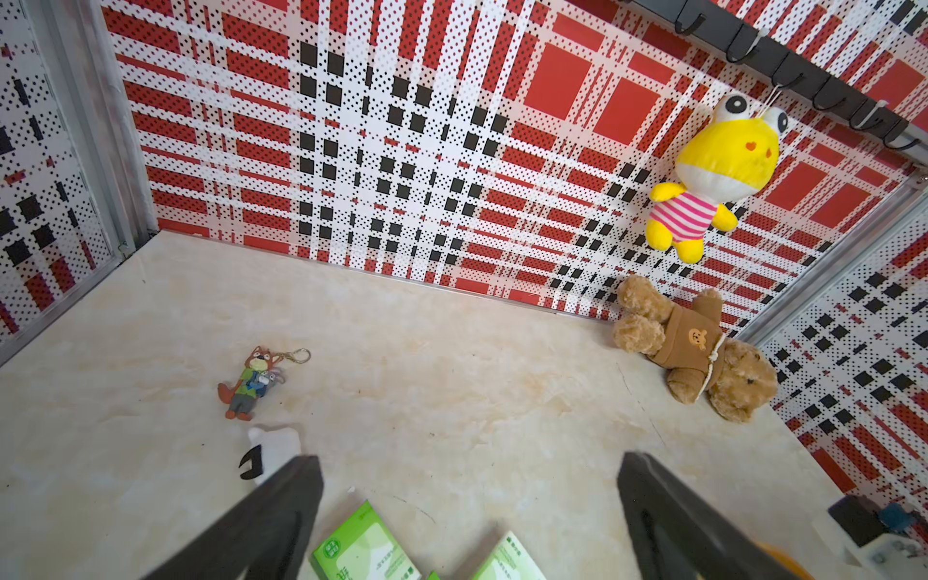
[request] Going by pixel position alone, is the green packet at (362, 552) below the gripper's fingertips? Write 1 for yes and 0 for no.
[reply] 1
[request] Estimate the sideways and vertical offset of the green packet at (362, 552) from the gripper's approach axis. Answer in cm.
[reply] left: 8.4cm; down: 20.9cm
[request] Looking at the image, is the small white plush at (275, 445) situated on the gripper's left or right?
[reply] left
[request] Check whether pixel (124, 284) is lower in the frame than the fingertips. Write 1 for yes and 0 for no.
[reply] 0
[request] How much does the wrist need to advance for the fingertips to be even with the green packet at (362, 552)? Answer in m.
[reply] approx. 0.080m
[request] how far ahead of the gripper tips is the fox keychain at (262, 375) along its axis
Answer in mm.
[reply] approx. 210mm
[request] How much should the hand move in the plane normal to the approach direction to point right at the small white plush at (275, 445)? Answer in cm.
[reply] left: 17.6cm; down: 17.0cm
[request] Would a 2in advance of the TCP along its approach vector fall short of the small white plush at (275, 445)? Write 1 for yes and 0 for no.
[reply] 1
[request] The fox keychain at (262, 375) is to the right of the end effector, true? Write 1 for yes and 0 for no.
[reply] 0
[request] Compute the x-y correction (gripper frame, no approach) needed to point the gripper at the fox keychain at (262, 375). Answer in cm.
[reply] left: 22.1cm; down: 15.1cm
